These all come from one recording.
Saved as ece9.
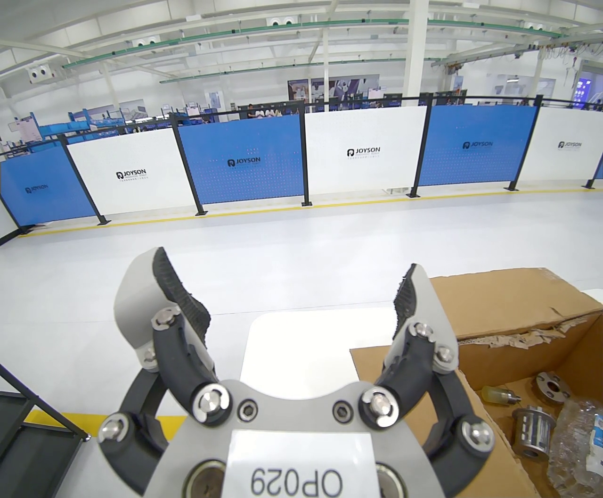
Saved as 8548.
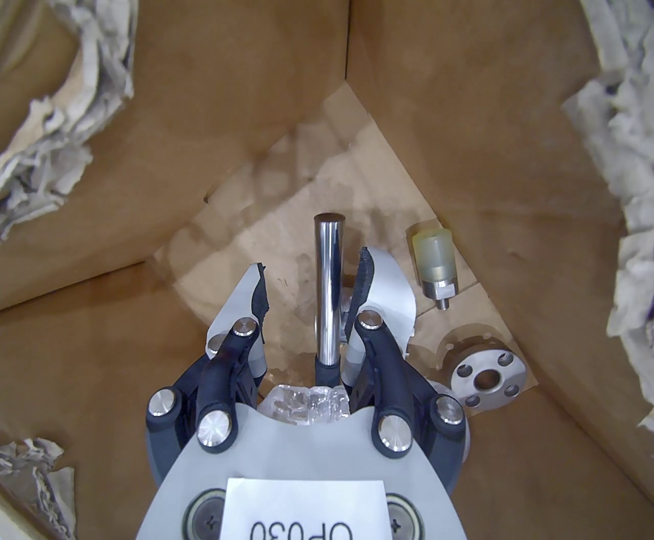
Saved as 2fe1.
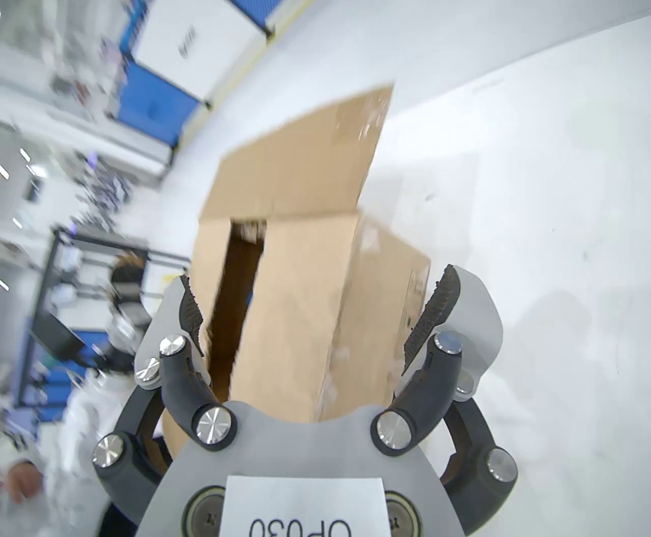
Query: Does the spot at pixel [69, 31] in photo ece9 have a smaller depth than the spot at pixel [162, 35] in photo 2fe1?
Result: No
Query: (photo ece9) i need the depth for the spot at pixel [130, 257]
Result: 213 cm
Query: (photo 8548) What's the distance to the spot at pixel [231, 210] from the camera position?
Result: 20 cm
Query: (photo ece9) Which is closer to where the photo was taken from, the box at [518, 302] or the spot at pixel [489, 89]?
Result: The box at [518, 302]
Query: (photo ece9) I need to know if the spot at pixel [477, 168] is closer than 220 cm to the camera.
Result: No
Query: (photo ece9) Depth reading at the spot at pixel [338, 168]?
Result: 278 cm
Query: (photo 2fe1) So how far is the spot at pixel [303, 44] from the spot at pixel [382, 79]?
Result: 111 cm
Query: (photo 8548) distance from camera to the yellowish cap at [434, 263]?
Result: 17 cm
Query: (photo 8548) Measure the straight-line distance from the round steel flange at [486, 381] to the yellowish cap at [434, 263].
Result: 11 cm
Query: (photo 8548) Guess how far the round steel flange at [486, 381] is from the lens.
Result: 19 cm
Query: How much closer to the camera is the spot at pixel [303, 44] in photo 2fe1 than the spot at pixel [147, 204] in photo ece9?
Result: 105 cm
